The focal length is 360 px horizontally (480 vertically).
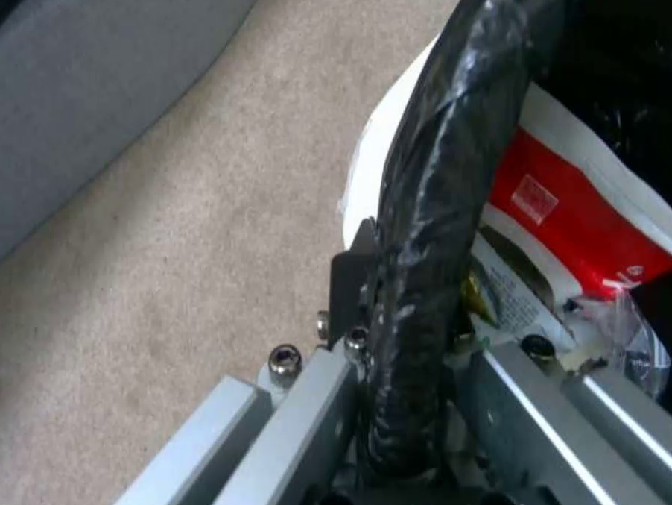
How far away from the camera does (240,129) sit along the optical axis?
463 mm

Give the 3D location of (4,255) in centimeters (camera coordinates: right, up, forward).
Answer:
(-45.9, -0.3, 49.2)

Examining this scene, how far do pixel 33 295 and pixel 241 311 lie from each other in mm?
302

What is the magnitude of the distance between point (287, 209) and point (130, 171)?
9.14 inches

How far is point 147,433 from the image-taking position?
0.39 meters

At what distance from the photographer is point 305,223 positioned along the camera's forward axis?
0.41 meters

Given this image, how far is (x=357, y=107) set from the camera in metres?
0.44

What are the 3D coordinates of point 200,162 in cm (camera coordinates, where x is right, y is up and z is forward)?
(-17.3, 8.6, 46.2)

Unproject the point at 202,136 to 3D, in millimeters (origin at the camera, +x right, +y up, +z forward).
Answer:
(-176, 115, 473)

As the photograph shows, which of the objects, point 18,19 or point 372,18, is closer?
point 18,19

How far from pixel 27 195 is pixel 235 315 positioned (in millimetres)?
291

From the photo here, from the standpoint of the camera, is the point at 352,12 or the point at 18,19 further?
the point at 352,12

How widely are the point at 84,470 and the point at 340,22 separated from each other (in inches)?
19.93

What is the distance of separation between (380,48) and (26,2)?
375 mm

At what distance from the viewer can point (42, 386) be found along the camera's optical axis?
43.2 centimetres

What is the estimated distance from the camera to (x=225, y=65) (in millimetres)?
501

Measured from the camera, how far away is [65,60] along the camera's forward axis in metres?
0.38

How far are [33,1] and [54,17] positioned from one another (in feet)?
0.06

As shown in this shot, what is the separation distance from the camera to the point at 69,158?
1.456ft

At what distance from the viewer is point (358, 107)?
1.437 ft
